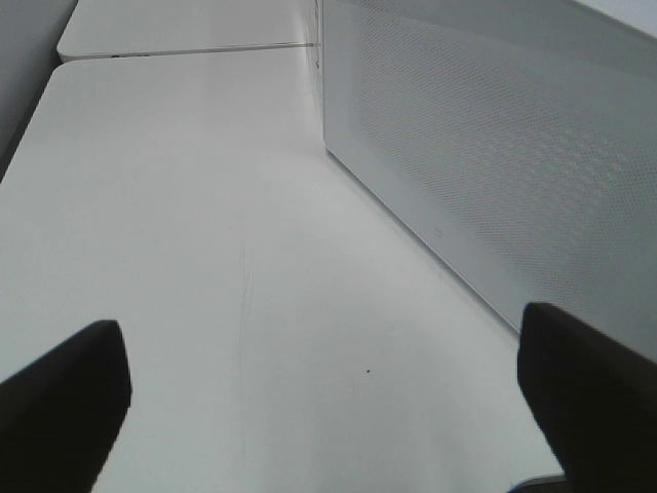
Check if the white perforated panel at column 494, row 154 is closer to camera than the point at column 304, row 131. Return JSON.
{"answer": true}
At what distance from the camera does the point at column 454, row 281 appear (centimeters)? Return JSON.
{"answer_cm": 43.4}
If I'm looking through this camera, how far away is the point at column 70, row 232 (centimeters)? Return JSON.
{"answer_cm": 47.8}
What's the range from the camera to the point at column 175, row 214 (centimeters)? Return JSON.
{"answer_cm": 49.2}
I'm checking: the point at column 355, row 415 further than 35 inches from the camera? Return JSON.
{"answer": false}
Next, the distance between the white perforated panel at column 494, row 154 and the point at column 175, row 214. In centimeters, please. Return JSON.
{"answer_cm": 30.4}
